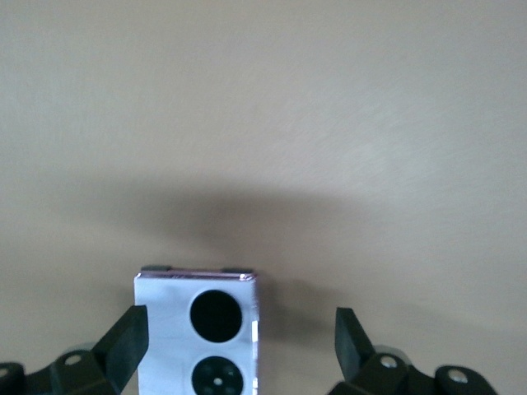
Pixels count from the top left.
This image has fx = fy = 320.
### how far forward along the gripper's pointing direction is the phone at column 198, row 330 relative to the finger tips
1.9 cm

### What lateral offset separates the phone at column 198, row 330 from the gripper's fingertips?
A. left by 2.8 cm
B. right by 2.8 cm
A.

